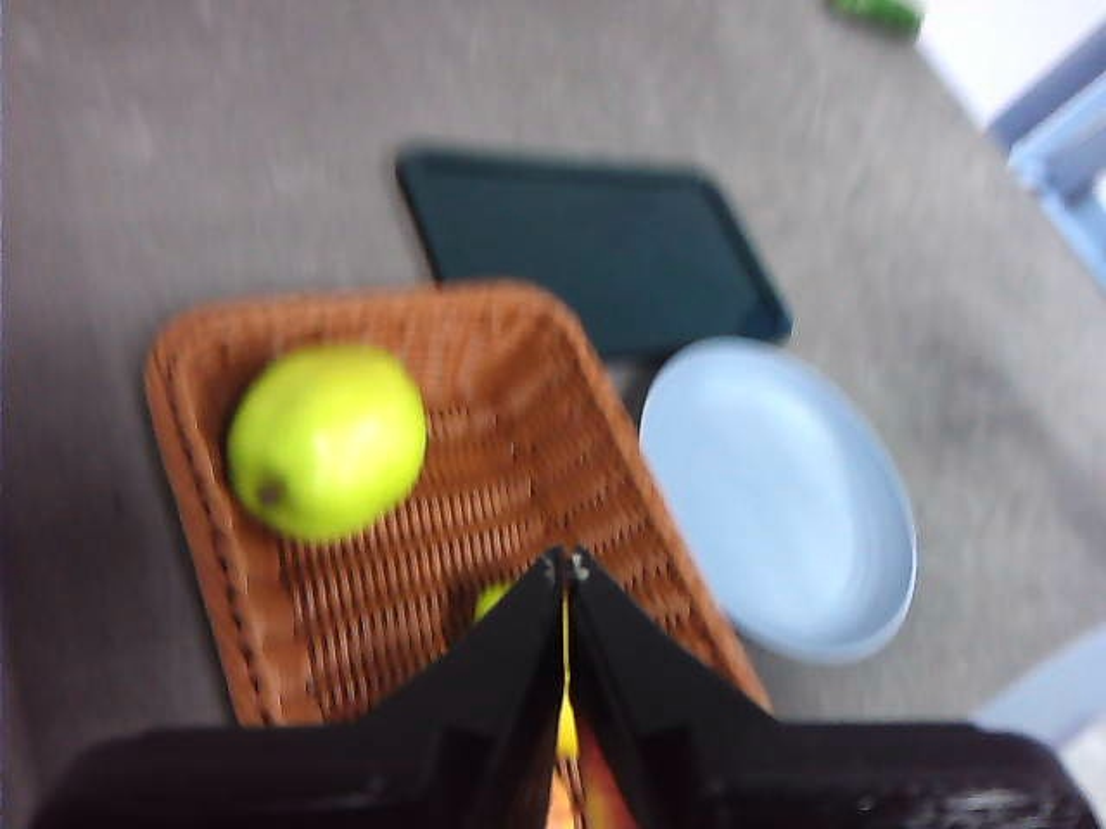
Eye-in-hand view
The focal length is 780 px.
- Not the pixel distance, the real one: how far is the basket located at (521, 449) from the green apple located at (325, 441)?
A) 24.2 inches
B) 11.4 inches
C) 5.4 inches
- C) 5.4 inches
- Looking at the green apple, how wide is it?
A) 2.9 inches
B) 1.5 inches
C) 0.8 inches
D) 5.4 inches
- A) 2.9 inches
